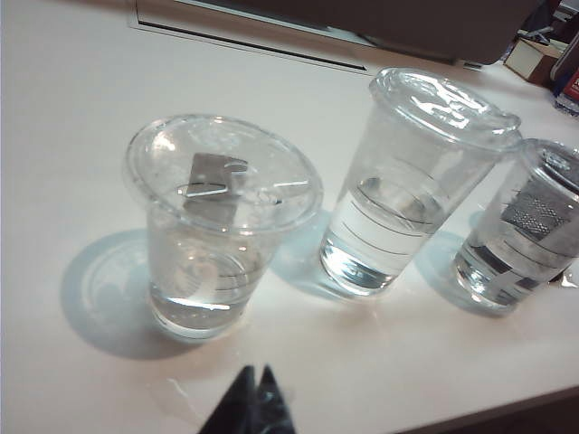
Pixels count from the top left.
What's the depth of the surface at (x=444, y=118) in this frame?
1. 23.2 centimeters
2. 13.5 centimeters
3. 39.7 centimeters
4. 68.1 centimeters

1

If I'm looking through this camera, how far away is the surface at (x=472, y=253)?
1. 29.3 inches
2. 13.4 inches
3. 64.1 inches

2

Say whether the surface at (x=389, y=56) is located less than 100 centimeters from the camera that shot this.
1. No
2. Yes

2

